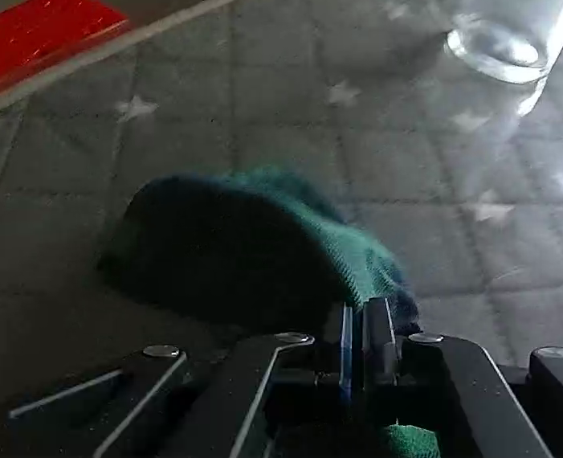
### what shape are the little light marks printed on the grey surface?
five-pointed stars

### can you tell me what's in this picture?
a robot gripper is at a crumpled dark green and blue cloth on a grey quilted surface with stars on it, with a clear glass-like object and something red near the top corners.

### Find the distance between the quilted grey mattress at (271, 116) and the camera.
12.6 in.

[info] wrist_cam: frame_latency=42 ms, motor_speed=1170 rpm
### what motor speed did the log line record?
the log recorded a motor speed of 1170 rpm.

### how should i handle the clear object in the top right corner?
hold it gently around the sides, since it looks like glass and could break.

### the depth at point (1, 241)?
9.4 in.

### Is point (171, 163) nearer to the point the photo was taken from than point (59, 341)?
No.

